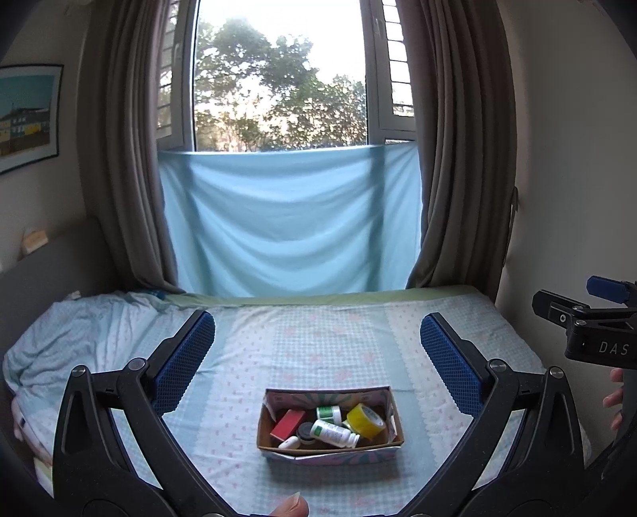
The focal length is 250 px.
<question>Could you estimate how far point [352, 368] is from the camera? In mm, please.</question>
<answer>683</answer>
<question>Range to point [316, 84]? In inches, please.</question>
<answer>37.8</answer>
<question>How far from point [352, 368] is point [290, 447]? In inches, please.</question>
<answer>12.7</answer>
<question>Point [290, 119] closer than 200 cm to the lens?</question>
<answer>yes</answer>
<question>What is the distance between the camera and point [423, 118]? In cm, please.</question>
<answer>82.4</answer>
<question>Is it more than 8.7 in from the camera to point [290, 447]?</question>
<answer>yes</answer>
